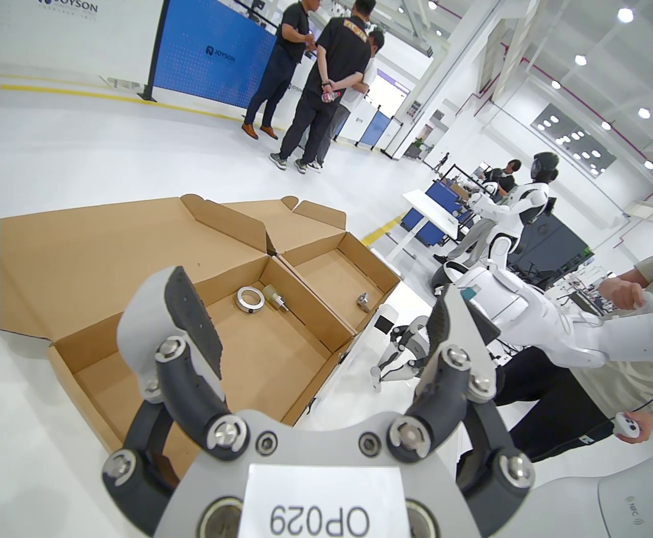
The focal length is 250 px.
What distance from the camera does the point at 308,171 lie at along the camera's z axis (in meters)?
3.069

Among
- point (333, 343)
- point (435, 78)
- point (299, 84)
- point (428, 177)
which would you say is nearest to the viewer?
point (333, 343)

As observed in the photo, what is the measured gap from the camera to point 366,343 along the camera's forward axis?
1.698 ft

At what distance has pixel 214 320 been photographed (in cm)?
37.4

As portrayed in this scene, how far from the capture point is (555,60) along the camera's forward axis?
4.042m

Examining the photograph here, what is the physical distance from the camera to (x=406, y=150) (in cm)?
625.2

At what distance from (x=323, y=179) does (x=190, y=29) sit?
6.448ft

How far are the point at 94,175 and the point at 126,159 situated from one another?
0.287 m

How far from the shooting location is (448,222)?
2194 mm

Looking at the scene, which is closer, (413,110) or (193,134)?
(193,134)

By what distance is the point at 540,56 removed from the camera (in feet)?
14.044

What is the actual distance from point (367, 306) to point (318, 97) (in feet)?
8.227

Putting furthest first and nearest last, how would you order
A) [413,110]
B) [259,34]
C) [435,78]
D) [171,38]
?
[413,110] → [435,78] → [259,34] → [171,38]

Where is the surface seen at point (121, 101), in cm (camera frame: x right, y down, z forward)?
(-170.9, -150.6, 198.2)

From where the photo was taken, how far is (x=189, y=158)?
74.86 inches

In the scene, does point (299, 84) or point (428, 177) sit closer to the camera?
point (299, 84)

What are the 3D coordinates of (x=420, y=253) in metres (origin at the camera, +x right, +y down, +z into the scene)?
(1.358, -0.257, 3.189)

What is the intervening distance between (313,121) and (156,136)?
5.043 feet

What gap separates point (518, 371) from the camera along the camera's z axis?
91.2 centimetres

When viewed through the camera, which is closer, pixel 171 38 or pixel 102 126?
pixel 102 126

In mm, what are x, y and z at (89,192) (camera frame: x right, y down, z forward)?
(-1192, -426, 1208)

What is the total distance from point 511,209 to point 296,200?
6.749 ft

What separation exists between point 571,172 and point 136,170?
25.118 ft
